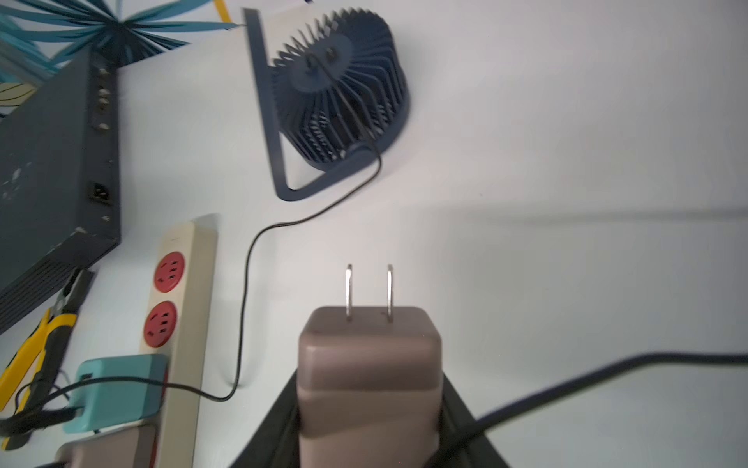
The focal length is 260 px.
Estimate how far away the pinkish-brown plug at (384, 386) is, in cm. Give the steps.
True size ≈ 4.0 cm
Edges: (297, 386), (441, 386)
Size in pixels = 441 - 297 = 144 px
Distance from the camera = focal length * true size / size in pixels = 260 * 4.0 / 144 = 7.2 cm
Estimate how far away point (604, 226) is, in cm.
17.6
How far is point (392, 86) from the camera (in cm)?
22.4
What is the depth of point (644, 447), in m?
0.137
